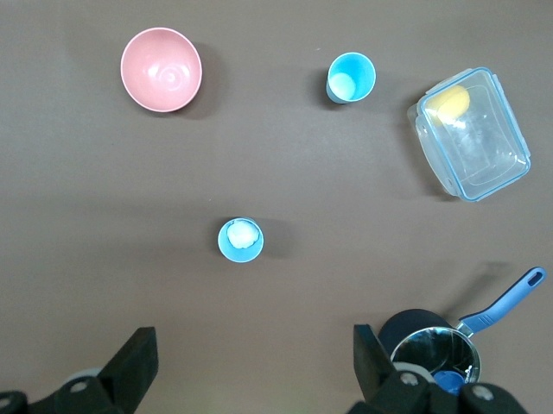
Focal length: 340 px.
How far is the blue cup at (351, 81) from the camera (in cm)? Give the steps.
Real span ≈ 8.4 cm
Edges: (351, 52), (351, 102)
Span in the image = 102 − 52 = 50 px
Depth = focal length × real span ÷ span in the image = 340 × 8.4 ÷ 50 = 57.1 cm
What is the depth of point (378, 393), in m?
0.100
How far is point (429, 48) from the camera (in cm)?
60.5
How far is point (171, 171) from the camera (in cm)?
62.8
